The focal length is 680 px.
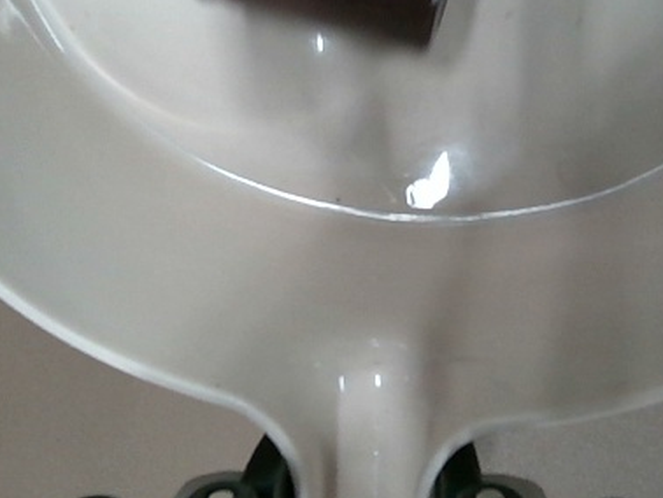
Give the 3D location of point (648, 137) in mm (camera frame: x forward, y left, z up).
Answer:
(165, -81, 29)

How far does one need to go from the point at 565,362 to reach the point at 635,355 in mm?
15

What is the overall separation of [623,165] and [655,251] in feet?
0.09

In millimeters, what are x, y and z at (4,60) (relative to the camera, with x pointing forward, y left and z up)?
(169, 77, 45)

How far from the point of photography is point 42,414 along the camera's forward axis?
0.25 m

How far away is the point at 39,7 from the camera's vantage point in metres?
0.18

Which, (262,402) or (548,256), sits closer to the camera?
(262,402)

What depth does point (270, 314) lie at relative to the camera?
6.41 inches

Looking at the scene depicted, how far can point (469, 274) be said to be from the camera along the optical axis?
173 millimetres

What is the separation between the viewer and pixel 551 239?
0.17m

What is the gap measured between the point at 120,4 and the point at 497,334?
128 mm

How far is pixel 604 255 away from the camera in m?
0.16

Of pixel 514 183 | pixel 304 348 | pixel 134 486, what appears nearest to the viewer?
pixel 304 348

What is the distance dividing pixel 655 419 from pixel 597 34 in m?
0.11

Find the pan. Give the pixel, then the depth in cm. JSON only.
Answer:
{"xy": [374, 262], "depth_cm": 17.9}

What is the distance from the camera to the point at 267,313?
163mm

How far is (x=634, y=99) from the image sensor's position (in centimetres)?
16.3

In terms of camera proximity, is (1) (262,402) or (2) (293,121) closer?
(1) (262,402)
